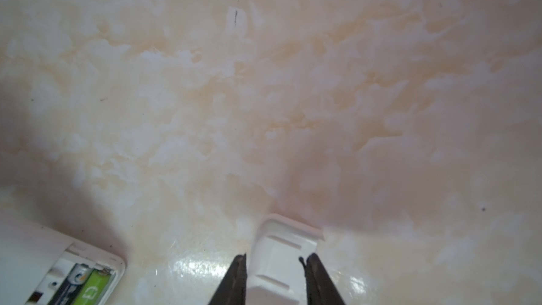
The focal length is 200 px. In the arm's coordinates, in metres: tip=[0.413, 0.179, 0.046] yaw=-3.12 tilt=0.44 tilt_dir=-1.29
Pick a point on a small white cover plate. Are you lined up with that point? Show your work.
Small white cover plate: at (279, 248)
Going straight down, the gripper lands at: (276, 242)
Offset right in the image ≈ 0.002 m
Offset up in the image ≈ -0.004 m
Image right, in the arm's axes = (cos(yaw), sin(yaw)) = (cos(-3.12), sin(-3.12)) = (-1.000, -0.022)
Image up, in the arm's axes = (-sin(yaw), cos(yaw)) = (0.022, -1.000)
Move = offset right × image right + offset up × image up = 0.002 × (-1.000, -0.022) + (-0.004) × (0.022, -1.000) = (-0.002, 0.004) m
Goal = tip + move = (0.413, 0.179) + (-0.002, 0.004) = (0.411, 0.183) m
Distance to move = √((-0.002)² + 0.004²) = 0.004 m
Lined up (within 0.02 m)? 0.004 < 0.02, so yes
